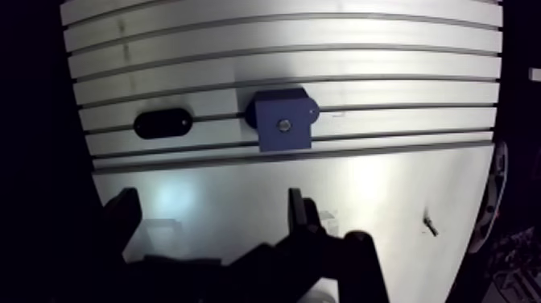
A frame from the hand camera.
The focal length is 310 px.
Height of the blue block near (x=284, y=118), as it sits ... 2.7 inches
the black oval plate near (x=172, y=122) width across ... 1.7 inches
